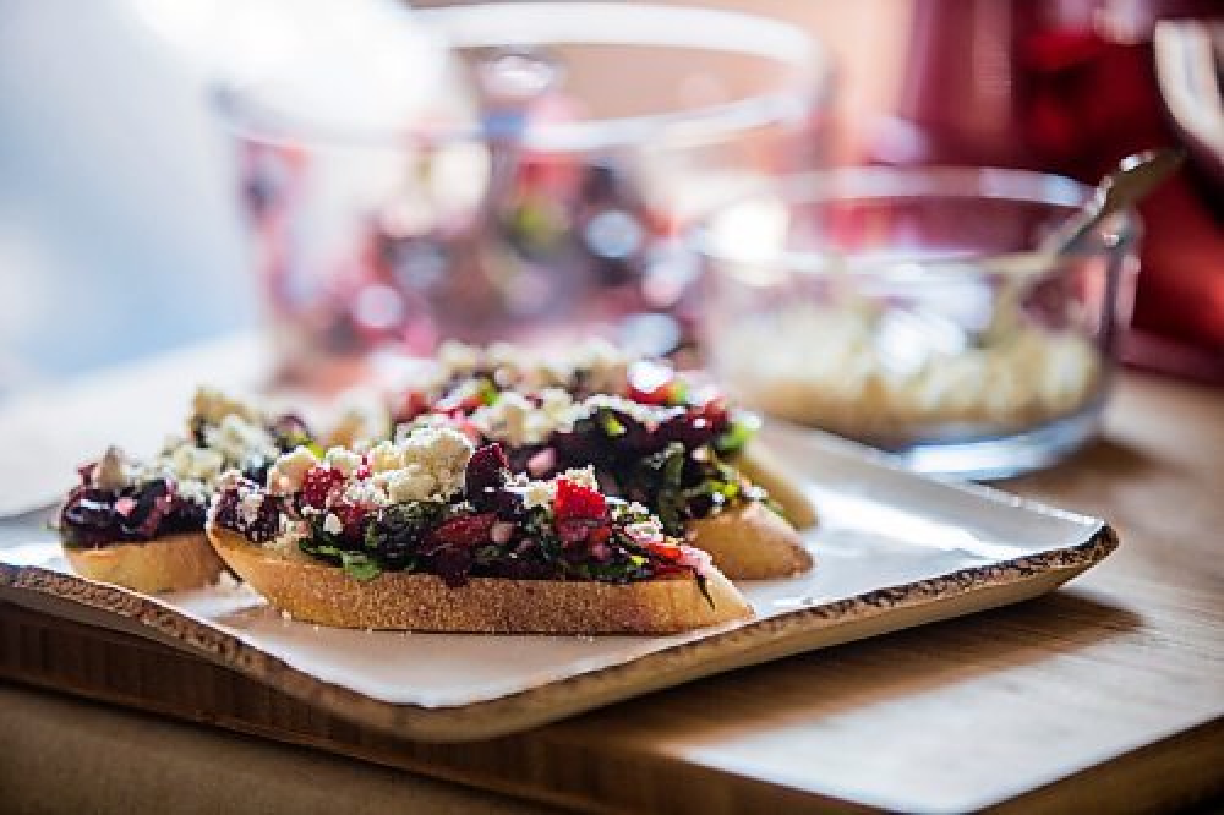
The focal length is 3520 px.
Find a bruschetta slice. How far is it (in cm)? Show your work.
Pixel: (459, 547)
Edge pixels: (209, 517), (738, 591)
Span in pixels = sqrt((738 - 209)^2 + (591 - 517)^2) = 534 px
Real span: about 10.5 cm
Distance from the camera = focal length * real span / span in pixels = 3520 * 10.5 / 534 = 69.2 cm
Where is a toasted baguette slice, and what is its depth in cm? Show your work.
Pixel: (473, 600)
Edge pixels: (214, 547), (747, 615)
Span in pixels = sqrt((747 - 214)^2 + (615 - 547)^2) = 537 px
Real span: about 10.6 cm
Distance from the camera = focal length * real span / span in pixels = 3520 * 10.6 / 537 = 69.5 cm
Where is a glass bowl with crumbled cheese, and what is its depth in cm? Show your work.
Pixel: (919, 314)
Edge pixels: (708, 285), (1115, 338)
Span in pixels = sqrt((1115 - 708)^2 + (338 - 285)^2) = 410 px
Real span: about 9.9 cm
Distance from the camera = focal length * real span / span in pixels = 3520 * 9.9 / 410 = 85.0 cm
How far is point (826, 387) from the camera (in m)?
0.851
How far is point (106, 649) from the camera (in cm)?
72.1
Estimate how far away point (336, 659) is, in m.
0.681
